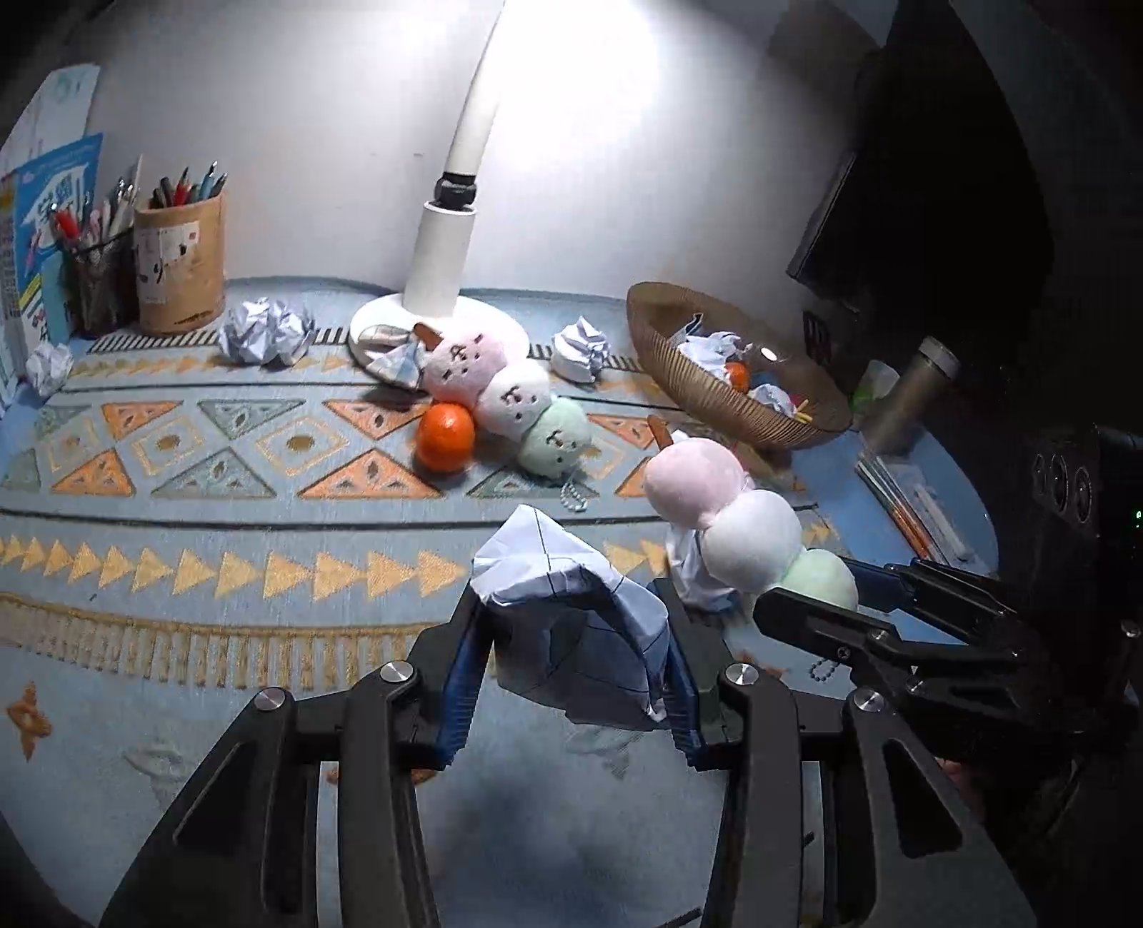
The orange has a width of 3 cm.
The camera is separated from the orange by 24 cm.
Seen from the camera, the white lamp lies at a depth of 33 cm.
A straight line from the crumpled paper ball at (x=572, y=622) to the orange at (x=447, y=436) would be 16 cm long.
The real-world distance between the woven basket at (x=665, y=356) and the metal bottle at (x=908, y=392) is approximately 43 cm.
